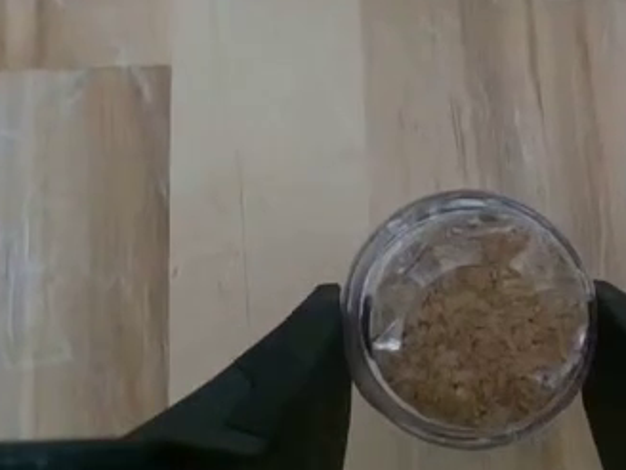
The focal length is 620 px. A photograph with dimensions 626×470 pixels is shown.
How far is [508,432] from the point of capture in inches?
3.31

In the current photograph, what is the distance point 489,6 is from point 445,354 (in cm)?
10.4

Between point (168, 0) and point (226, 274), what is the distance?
7.0 cm

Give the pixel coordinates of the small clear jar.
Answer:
[468, 341]

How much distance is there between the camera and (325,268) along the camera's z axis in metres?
0.148

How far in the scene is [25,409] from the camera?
0.492ft

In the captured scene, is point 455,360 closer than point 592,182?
Yes

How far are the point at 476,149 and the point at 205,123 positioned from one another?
0.066m

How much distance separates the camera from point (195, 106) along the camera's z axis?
0.510 feet

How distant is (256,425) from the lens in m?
0.063

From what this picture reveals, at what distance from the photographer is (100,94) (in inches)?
6.21

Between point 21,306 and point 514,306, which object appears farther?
point 21,306

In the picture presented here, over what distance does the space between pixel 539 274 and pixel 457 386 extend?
0.79 inches

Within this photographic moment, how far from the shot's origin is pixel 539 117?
14.8cm

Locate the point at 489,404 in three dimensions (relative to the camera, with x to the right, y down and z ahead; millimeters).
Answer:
(24, 23, 84)

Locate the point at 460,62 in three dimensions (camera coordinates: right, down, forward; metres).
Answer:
(0.037, -0.043, 0.152)

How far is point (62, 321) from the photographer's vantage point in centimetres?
15.2
